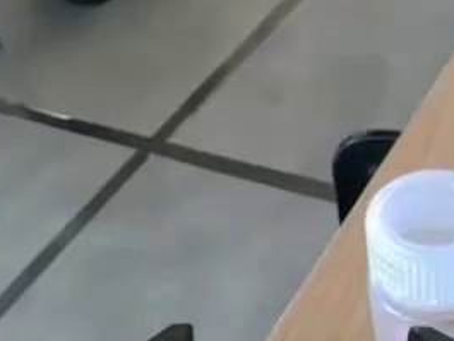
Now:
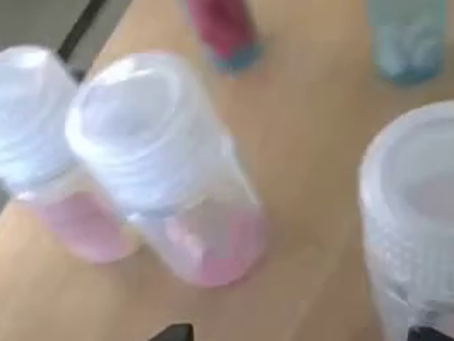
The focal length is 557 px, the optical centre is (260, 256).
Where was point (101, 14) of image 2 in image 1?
[210, 97]
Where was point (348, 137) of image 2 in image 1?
out of view
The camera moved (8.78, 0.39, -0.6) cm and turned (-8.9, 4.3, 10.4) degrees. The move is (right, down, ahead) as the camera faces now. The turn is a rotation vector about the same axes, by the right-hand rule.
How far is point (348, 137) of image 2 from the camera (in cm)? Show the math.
Match in image 1: out of view, so can't triangulate
Depth by eye ≈ 17.4 cm
